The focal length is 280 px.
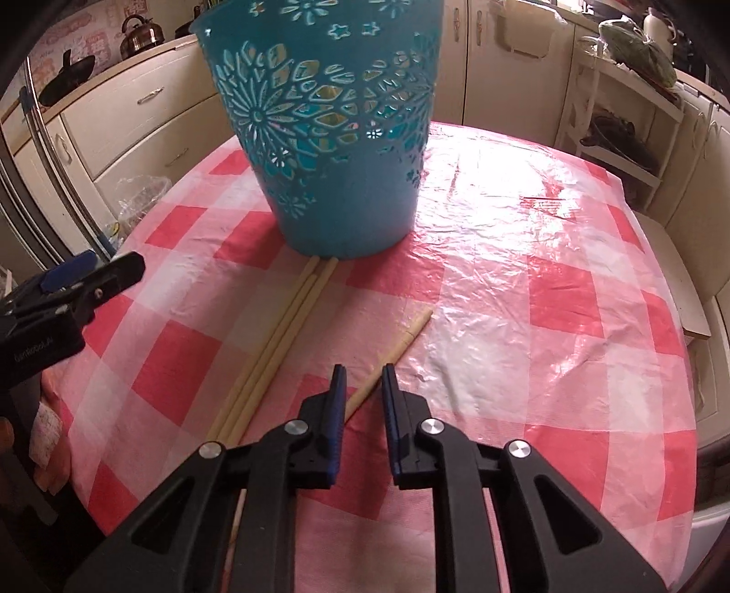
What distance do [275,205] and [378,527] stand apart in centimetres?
17.6

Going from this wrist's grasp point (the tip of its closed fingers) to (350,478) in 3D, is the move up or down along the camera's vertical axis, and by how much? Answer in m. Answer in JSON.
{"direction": "down", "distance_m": 0.037}

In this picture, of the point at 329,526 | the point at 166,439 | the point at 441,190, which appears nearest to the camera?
the point at 329,526

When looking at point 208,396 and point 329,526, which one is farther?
point 208,396

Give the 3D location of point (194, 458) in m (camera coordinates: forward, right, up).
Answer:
(0.060, -0.049, -0.043)

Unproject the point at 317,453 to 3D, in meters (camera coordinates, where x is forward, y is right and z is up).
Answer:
(0.073, -0.014, -0.043)

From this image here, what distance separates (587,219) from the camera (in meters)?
0.185

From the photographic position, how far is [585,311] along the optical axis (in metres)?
0.137

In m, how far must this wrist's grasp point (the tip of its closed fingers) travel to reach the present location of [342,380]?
0.022

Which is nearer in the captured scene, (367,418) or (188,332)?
(367,418)

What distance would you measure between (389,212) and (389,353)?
7.8 cm

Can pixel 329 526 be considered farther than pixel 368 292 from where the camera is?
No

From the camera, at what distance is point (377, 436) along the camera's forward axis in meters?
0.114

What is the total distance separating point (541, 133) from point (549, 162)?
0.940 metres

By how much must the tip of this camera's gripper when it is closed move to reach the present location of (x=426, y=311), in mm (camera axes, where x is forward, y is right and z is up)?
(20, 32, 33)

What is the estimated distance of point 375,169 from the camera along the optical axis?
0.123 m

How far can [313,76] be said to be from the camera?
0.077 meters

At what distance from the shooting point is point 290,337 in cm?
14.6

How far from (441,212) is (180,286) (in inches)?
7.97

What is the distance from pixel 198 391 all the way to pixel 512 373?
166 mm

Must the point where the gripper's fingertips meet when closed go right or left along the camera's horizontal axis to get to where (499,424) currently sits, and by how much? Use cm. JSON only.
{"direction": "right", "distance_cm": 6.1}

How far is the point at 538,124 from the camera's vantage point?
0.788 m

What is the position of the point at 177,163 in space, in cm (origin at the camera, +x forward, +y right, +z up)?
(93.6, -84.4, 64.2)

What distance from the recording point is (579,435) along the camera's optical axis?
0.098 m

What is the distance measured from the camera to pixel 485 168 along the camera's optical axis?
230 mm

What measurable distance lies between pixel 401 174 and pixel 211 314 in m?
0.140

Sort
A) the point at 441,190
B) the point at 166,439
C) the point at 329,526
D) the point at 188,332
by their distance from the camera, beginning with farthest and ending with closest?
1. the point at 441,190
2. the point at 188,332
3. the point at 166,439
4. the point at 329,526
